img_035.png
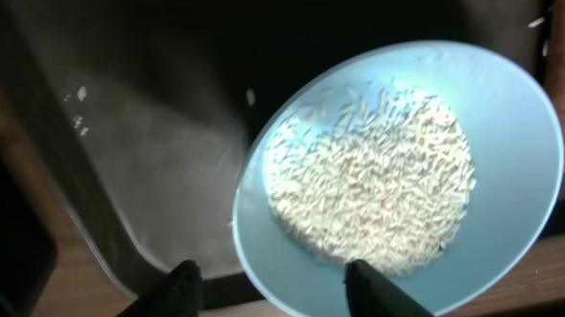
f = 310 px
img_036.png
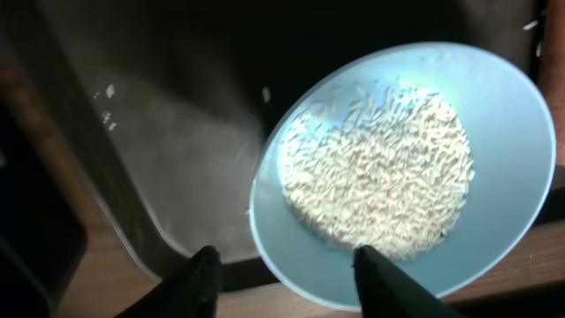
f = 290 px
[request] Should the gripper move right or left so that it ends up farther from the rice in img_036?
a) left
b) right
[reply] a)
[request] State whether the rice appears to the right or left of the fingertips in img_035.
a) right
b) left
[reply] a)
